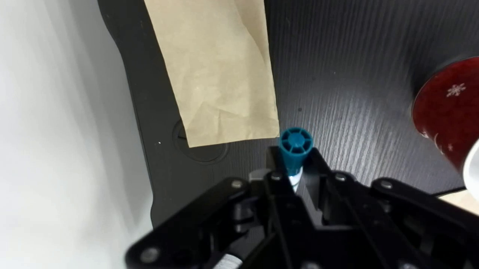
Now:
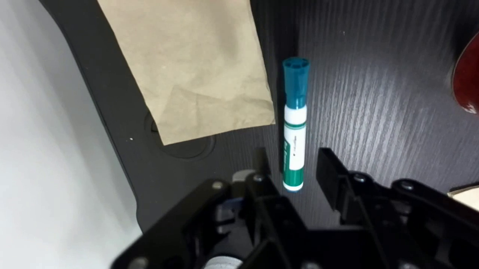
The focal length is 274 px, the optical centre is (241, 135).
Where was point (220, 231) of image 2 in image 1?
on the gripper
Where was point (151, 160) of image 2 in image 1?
[173, 162]
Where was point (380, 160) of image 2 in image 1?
[360, 172]
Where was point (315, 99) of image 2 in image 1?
[311, 120]
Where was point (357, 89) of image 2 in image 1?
[343, 114]
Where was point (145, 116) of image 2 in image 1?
[174, 125]
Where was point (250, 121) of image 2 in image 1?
[259, 134]
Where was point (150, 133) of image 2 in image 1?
[176, 138]
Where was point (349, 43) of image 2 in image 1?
[338, 80]
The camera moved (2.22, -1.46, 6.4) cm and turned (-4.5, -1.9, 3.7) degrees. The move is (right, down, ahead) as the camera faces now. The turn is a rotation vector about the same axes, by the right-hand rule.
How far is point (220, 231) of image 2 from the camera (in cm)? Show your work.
Same point in image 1: it moves with the camera, so can't triangulate
Depth by eye ≈ 11.9 cm
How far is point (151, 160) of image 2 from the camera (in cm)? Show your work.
Same point in image 1: (173, 162)
Lens distortion: small
Corrected for the turn = (173, 162) rotated by (4.5, 1.9, -3.7) degrees = (184, 144)
Shift in x = 184 − 151 = 33 px
Pixels from centre = 184 − 241 = -57 px
Depth = (focal length × move right − pixels from centre × move ahead) ÷ shift = (274 × 2.22 − (-57) × 6.4) ÷ 33 = (608.28 − (-364.8)) ÷ 33 = 973.08 ÷ 33 = 29.5 cm
